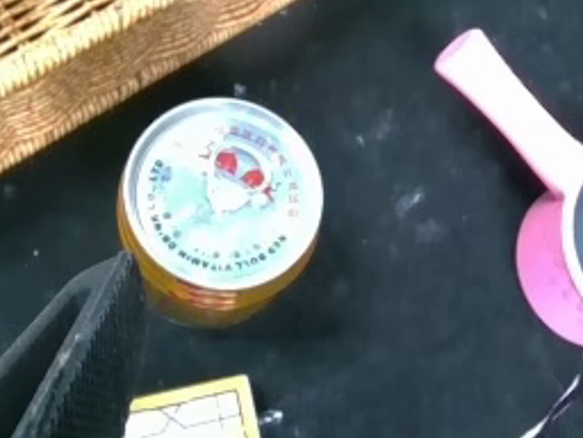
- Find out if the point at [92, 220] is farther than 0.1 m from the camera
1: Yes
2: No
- 1
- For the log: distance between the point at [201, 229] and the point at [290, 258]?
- 0.03 m
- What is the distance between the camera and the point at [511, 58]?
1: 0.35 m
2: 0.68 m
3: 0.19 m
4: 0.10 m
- 1
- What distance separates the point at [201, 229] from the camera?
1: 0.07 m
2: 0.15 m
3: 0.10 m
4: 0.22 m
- 4
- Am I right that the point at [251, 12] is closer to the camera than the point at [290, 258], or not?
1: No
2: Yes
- 1
